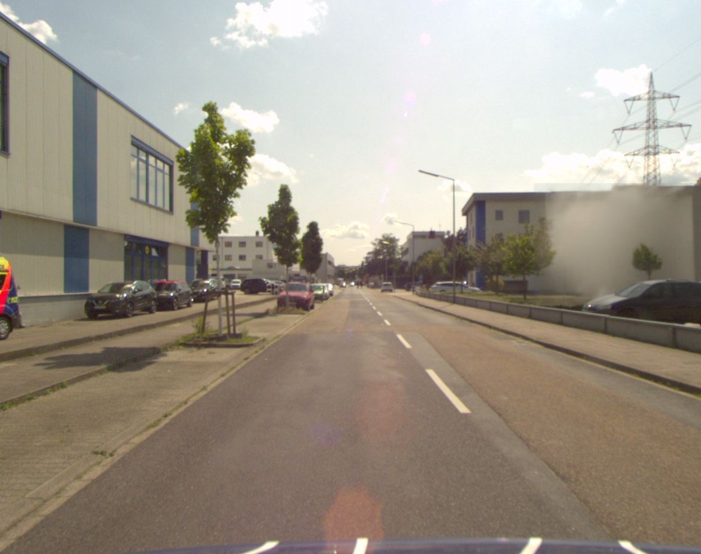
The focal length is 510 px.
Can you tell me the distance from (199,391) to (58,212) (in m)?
16.3

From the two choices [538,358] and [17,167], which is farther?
[17,167]

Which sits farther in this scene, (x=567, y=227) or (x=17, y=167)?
(x=567, y=227)

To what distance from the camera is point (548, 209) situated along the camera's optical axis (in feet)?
212

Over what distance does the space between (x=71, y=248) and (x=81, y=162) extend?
3716 millimetres

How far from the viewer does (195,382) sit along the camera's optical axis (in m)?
8.85

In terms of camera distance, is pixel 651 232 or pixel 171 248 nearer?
pixel 171 248

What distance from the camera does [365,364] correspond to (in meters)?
10.1

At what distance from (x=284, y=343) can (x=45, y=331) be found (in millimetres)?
10247

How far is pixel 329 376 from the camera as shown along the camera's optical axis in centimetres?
903

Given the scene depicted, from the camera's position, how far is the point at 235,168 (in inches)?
508

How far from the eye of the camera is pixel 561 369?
32.2 ft

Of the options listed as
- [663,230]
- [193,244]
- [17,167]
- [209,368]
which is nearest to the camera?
[209,368]

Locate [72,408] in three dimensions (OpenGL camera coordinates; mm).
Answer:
(-3740, -1786, -7011)

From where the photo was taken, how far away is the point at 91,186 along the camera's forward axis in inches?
910

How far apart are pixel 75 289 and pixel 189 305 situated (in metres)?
8.52

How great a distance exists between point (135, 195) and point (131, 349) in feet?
62.5

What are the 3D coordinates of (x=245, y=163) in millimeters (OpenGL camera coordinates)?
(-2558, 2789, -12788)

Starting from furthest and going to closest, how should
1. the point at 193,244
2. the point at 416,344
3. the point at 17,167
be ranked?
the point at 193,244 → the point at 17,167 → the point at 416,344

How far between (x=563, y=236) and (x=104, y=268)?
55529 millimetres

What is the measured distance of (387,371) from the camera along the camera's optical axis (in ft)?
30.3

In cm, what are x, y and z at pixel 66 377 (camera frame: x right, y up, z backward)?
(-474, -170, -869)

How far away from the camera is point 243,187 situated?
13.1 metres
